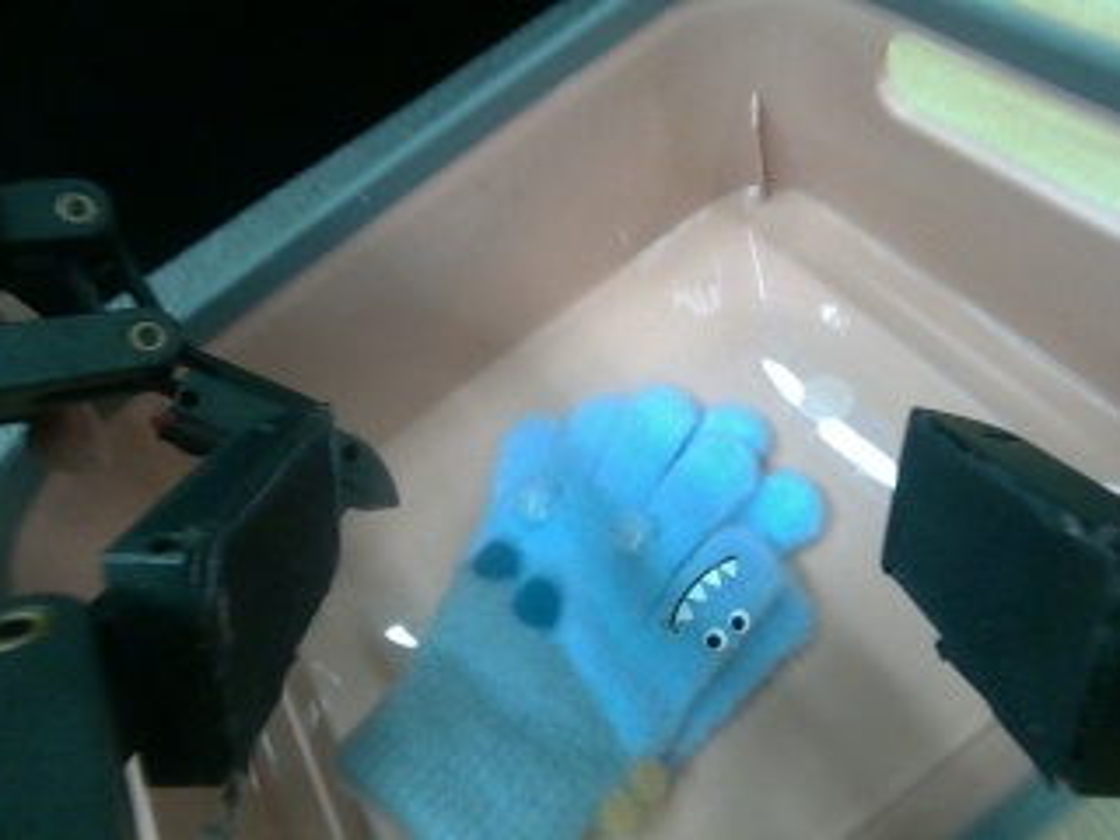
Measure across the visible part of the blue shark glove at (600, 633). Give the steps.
Real size ≈ 7.6 cm
Endpoints: (469, 564), (736, 704)
Size in pixels = √((736 − 469)² + (704 − 564)²) = 301 px
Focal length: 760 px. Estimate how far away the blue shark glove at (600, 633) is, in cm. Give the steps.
Depth = focal length × real size ÷ size in pixels = 760 × 7.6 ÷ 301 = 19.2 cm
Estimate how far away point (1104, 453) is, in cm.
19.2
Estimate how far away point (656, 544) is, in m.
0.197
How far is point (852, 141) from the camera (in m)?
0.223
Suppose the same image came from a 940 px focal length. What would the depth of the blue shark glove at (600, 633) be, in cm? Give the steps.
Depth = focal length × real size ÷ size in pixels = 940 × 7.6 ÷ 301 = 23.7 cm
